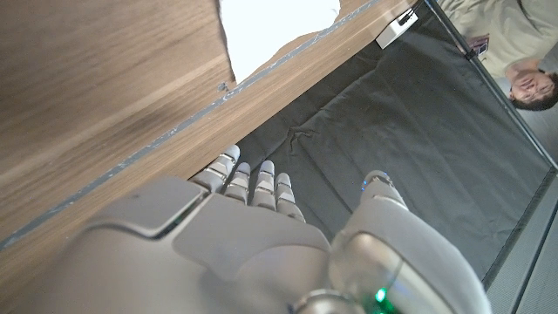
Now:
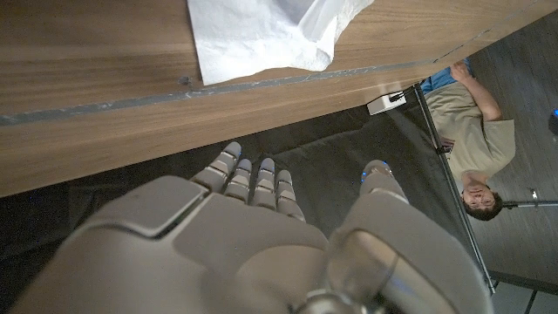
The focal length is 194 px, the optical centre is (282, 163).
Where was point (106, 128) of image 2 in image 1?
[174, 150]
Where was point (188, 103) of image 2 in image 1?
[225, 105]
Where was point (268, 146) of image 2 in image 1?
[291, 120]
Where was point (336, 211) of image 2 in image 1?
[375, 156]
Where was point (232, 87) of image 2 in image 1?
[255, 77]
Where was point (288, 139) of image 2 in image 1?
[308, 107]
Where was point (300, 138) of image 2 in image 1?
[319, 100]
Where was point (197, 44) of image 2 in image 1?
[229, 50]
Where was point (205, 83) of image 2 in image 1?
[237, 82]
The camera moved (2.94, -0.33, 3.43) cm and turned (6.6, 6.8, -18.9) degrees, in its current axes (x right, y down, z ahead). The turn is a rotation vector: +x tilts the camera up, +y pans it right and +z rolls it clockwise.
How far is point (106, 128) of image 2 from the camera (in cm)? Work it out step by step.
In image 1: (174, 150)
Lens distortion: small
With the camera's turn undone = (174, 150) rotated by (-6.6, -6.8, 18.9) degrees = (151, 131)
Parallax in x = 151 - 106 = 45 px
Pixels from centre = 151 - 282 = -131 px
Depth = (focal length · move right - pixels from centre · move ahead) / parallax = (194 · 2.94 - (-131) · 3.43) / 45 = (570.36 - (-449.33)) / 45 = 1019.69 / 45 = 22.7 cm
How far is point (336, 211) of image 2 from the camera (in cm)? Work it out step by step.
In image 1: (375, 156)
Lens distortion: small
With the camera's turn undone = (375, 156) rotated by (-6.6, -6.8, 18.9) degrees = (343, 204)
Parallax in x = 343 - 336 = 7 px, too small to triangulate
Depth ≈ 60.6 cm
